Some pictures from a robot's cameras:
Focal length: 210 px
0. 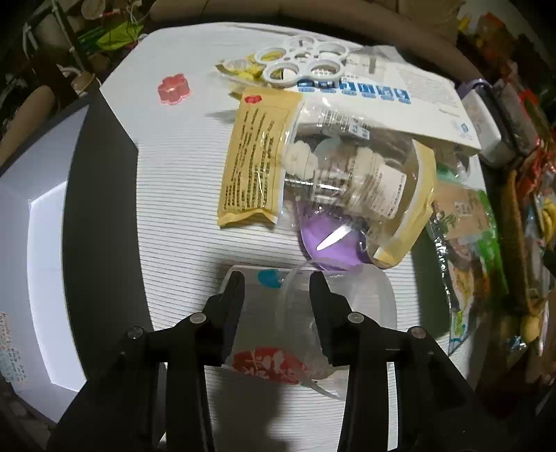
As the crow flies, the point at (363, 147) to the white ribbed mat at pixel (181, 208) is 7.7 inches.
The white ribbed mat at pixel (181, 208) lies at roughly 8.7 inches from the camera.
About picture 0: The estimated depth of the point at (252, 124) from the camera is 7.4 inches.
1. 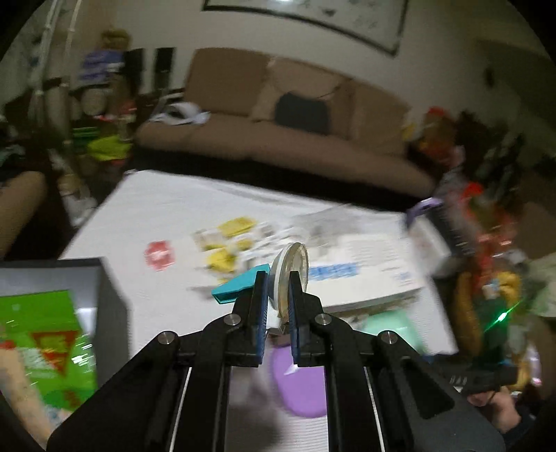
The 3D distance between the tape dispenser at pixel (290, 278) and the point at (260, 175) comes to 38.8 inches.
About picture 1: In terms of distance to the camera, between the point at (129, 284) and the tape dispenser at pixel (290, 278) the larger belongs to the point at (129, 284).
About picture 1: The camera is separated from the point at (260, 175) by 41.5 inches.
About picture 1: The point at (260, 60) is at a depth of 46.2 inches.
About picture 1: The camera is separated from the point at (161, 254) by 13.0 inches.
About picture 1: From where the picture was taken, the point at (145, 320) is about 9.9 inches away.
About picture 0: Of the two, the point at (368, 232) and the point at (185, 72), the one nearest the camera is the point at (368, 232).
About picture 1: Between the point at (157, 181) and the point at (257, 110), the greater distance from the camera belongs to the point at (257, 110).
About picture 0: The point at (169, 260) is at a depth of 8.0 inches.
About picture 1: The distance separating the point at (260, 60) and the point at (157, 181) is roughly 48.8 inches.
